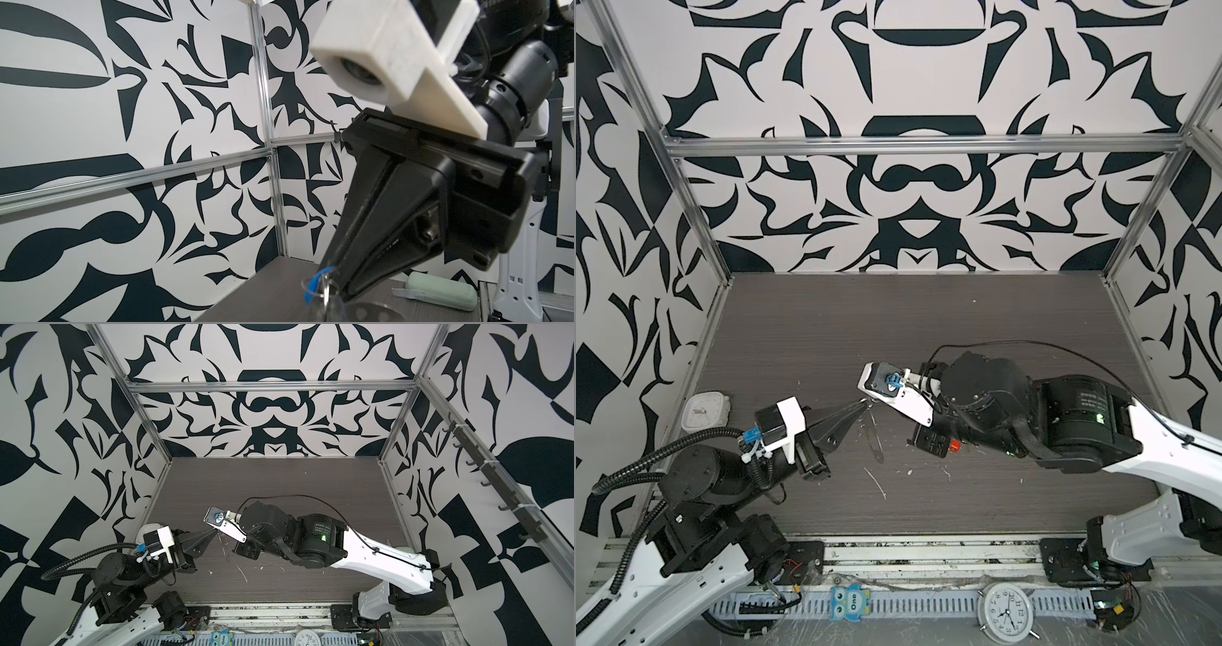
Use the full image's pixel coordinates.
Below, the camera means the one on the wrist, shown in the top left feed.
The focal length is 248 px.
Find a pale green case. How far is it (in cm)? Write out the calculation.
Pixel: (440, 290)
Endpoints: (434, 303), (439, 277)
Size in the image = √((439 - 434)² + (303 - 277)²) = 26 px
True size ≈ 7.0 cm
Depth = focal length × true size / size in the image = 248 × 7.0 / 26 = 66.8 cm
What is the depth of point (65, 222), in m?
0.512
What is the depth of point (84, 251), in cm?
53.8
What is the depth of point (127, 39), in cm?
60.0
